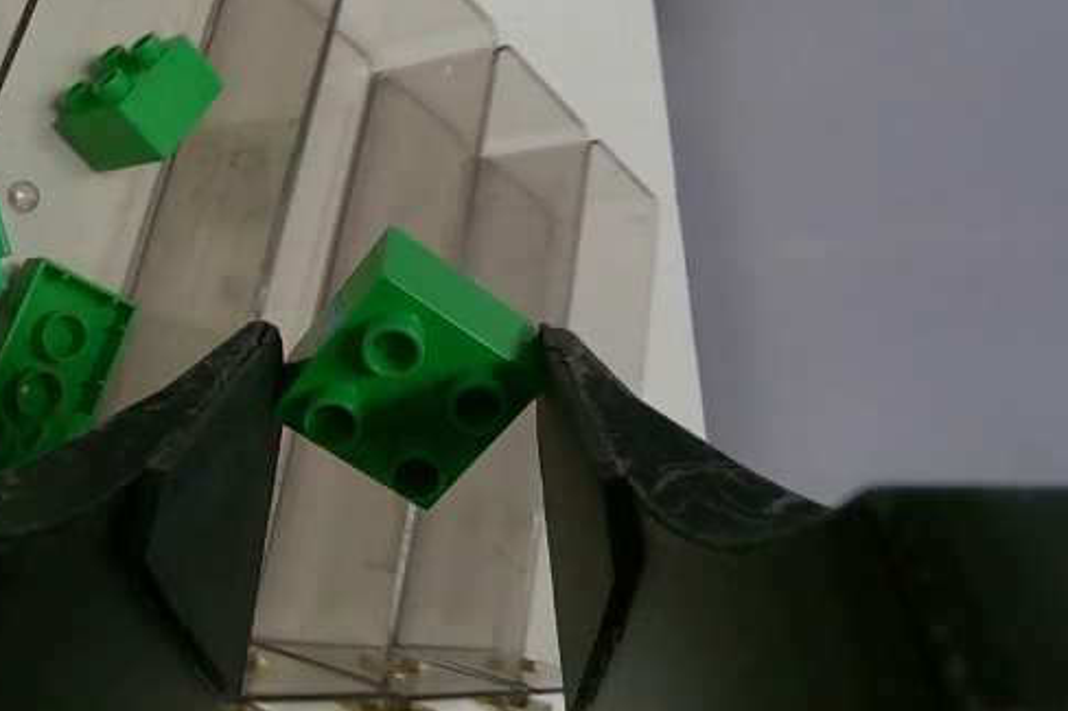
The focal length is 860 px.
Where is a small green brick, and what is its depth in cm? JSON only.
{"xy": [416, 366], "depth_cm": 12.5}
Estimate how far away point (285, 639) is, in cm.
29.6
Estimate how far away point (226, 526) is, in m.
0.11
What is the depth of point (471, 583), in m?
0.35
